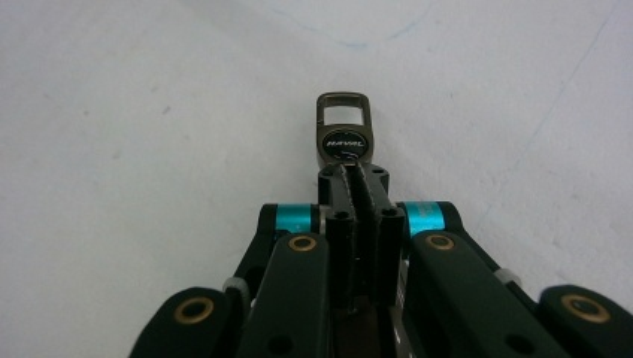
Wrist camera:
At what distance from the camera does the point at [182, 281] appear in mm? Roughly 137 mm
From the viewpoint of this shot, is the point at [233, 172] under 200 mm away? Yes
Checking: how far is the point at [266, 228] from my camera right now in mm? Roughly 88 mm
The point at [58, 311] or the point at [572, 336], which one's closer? The point at [572, 336]
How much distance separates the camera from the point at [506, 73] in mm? Roughly 145 mm
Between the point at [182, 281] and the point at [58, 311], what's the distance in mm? Roughly 57 mm
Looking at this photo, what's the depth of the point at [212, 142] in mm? Roughly 152 mm
